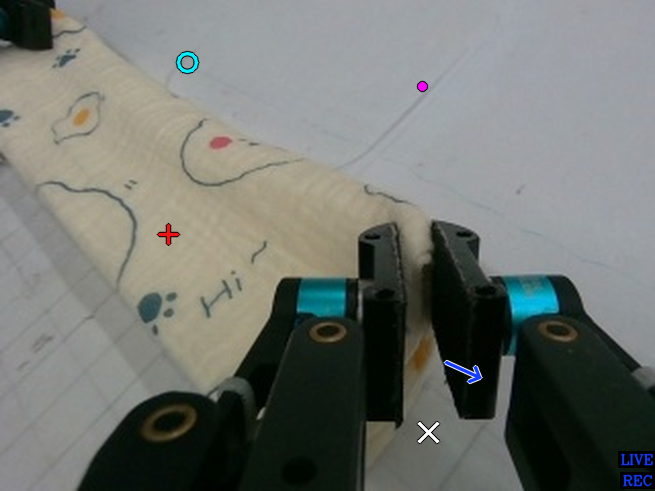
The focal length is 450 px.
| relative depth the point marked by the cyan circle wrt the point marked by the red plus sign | 9.8 centimetres |
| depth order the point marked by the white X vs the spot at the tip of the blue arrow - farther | the point marked by the white X |
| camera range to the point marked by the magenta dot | 18.7 centimetres |
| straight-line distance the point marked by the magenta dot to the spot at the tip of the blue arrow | 14.6 centimetres |
